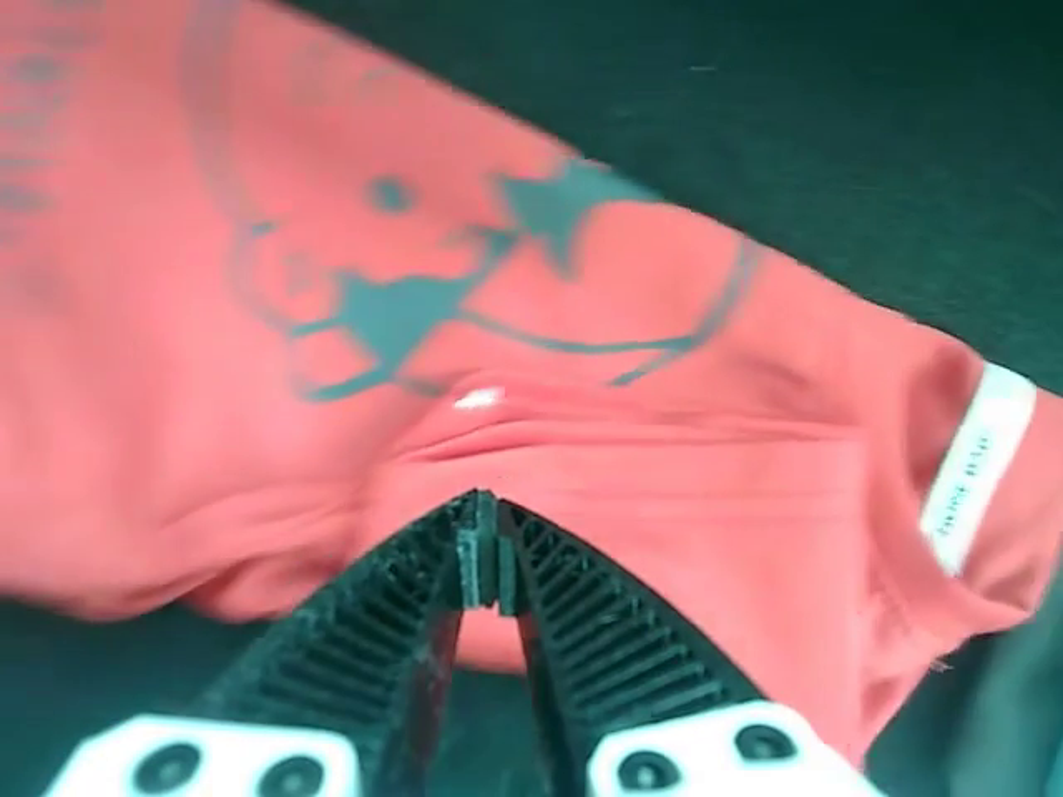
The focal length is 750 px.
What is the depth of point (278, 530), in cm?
17.8
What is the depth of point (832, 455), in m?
0.18
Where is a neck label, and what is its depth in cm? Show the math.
Pixel: (979, 467)
Opposite edges: (935, 556), (1015, 372)
Span in the image = sqrt((1015 - 935)^2 + (556 - 372)^2) = 201 px
Physical span: about 4.8 cm
Depth = focal length * physical span / span in the image = 750 * 4.8 / 201 = 17.9 cm
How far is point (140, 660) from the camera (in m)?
0.20
